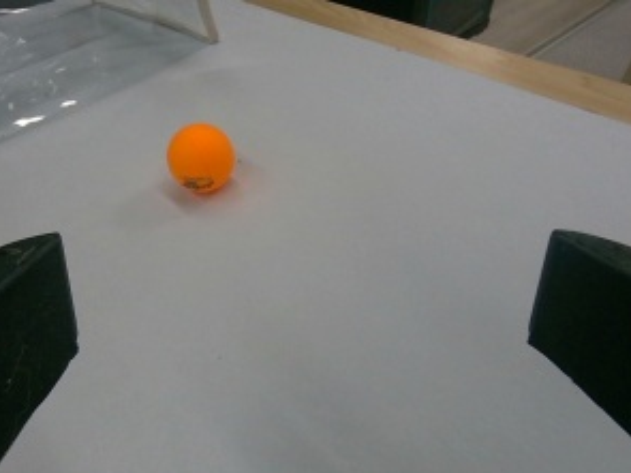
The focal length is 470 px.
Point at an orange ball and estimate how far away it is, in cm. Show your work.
Location: (202, 153)
Edges: (167, 158), (234, 158)
Apparent size = 234 − 167 = 67 px
True size ≈ 3.9 cm
Distance = focal length × true size / apparent size = 470 × 3.9 / 67 = 27.4 cm
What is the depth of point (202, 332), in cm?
21.9
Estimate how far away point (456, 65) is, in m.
0.419
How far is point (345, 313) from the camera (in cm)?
22.1
